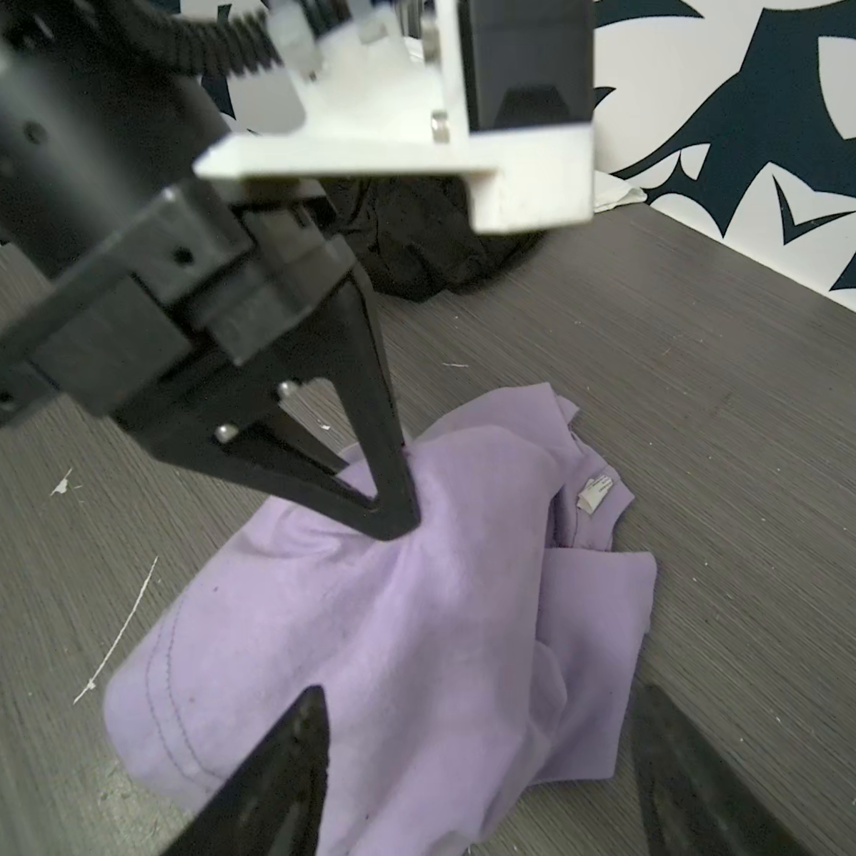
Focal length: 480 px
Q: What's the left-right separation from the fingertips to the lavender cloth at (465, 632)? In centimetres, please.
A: left 0.6cm
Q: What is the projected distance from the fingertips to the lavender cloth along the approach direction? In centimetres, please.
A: 5.7cm
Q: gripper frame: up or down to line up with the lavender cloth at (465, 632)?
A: down
